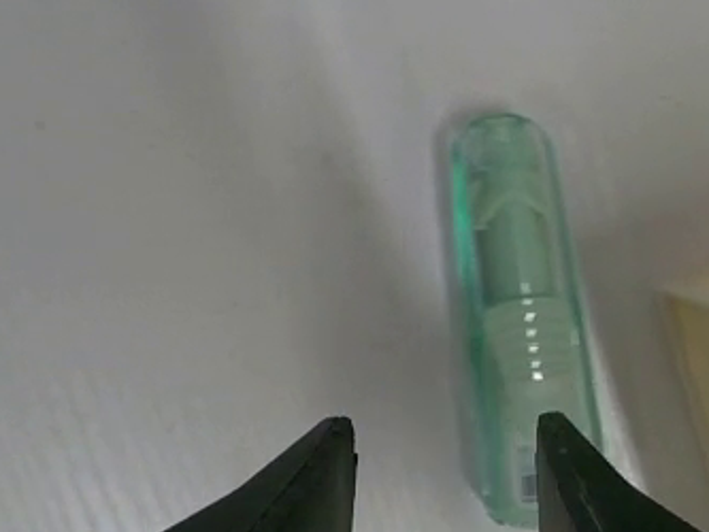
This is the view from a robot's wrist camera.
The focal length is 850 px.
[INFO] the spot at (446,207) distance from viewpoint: 17.7 centimeters
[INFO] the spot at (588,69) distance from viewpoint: 17.3 centimeters
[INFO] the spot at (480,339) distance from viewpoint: 17.5 centimeters
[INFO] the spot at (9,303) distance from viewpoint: 17.9 centimeters
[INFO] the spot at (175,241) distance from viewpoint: 17.7 centimeters
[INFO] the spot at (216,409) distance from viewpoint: 18.0 centimeters
